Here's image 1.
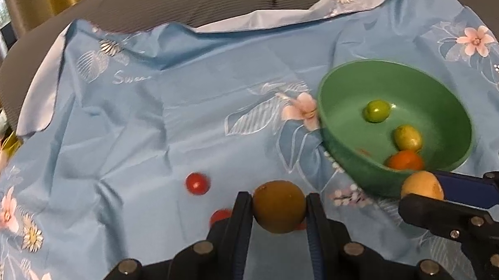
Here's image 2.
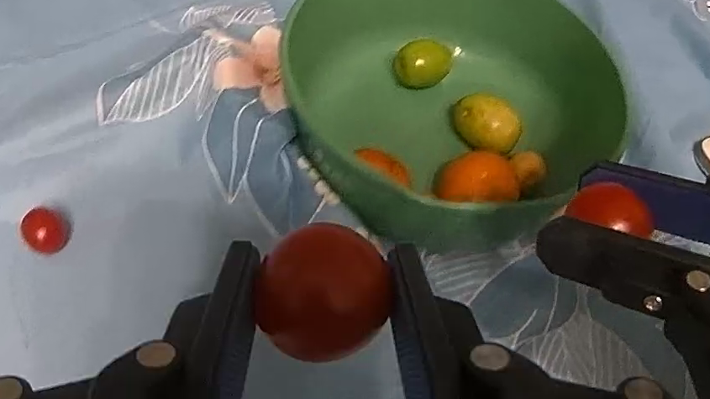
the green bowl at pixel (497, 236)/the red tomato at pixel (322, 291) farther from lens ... green bowl
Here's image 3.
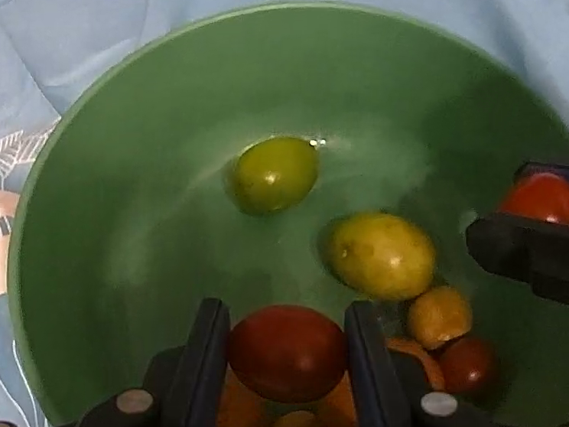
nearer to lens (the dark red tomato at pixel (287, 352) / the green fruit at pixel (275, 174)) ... dark red tomato
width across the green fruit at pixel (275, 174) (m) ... 0.04
